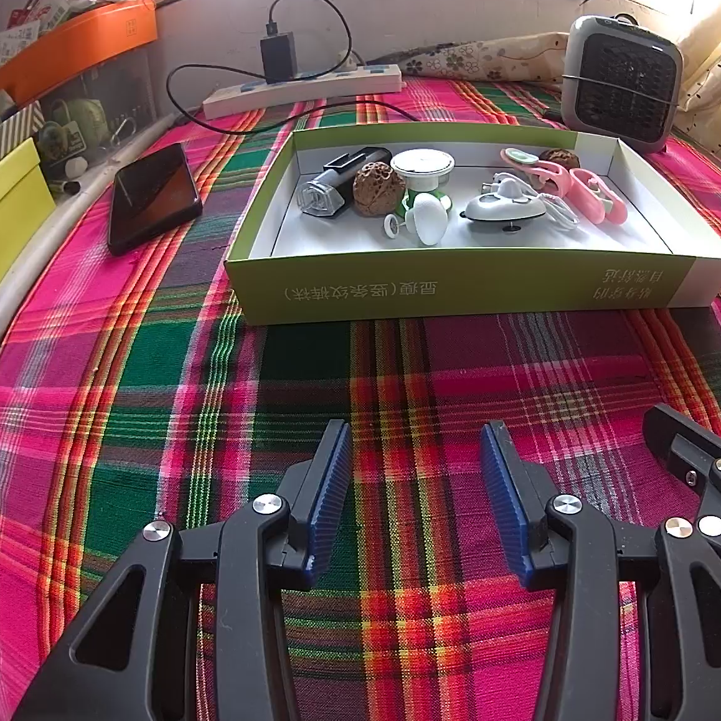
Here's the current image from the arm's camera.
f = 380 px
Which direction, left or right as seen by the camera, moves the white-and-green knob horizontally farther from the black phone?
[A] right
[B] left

A

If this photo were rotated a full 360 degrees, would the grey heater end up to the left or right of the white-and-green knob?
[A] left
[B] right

B

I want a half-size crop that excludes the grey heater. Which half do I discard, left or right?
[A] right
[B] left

A

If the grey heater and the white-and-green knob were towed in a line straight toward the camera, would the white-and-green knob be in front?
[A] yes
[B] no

A

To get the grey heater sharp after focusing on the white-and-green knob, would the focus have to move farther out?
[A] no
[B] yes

B

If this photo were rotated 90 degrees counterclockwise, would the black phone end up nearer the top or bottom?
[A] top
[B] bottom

B

